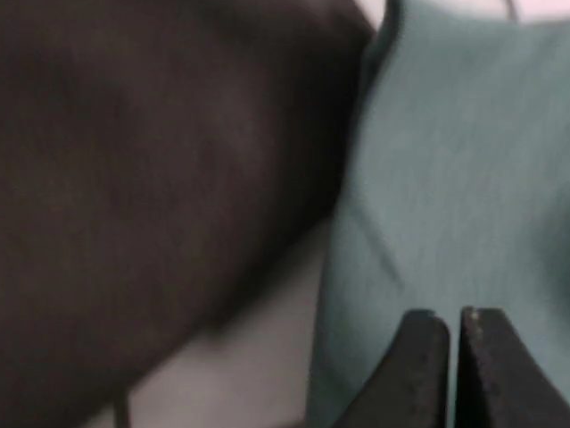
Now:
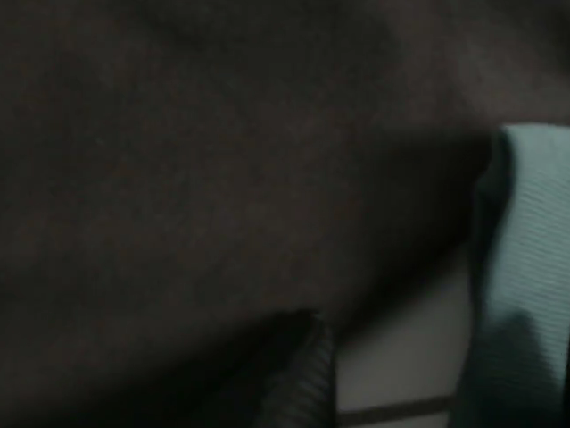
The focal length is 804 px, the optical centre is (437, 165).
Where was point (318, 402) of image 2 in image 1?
on the gripper
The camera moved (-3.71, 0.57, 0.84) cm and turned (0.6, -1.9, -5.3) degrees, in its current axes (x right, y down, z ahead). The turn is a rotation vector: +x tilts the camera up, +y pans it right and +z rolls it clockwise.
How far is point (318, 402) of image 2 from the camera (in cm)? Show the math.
Same point in image 1: it moves with the camera, so can't triangulate
Depth by eye ≈ 10.1 cm
